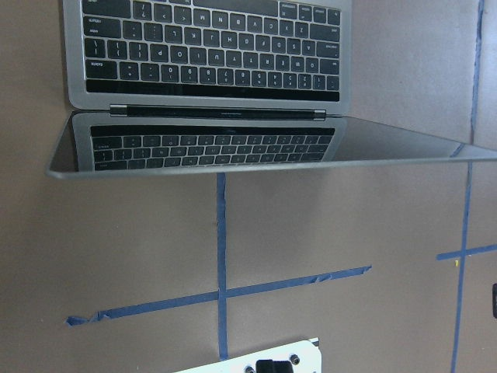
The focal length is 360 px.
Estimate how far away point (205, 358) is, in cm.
41.1
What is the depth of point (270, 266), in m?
0.430
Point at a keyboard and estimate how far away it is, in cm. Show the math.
Location: (211, 48)
Edges: (84, 42), (339, 52)
Apparent span = sqrt((339 - 84)**2 + (52 - 42)**2) = 255 px
Real span ~ 27.2 cm
Distance = focal length * real span / apparent span = 360 * 27.2 / 255 = 38.4 cm
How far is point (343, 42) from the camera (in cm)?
42.3
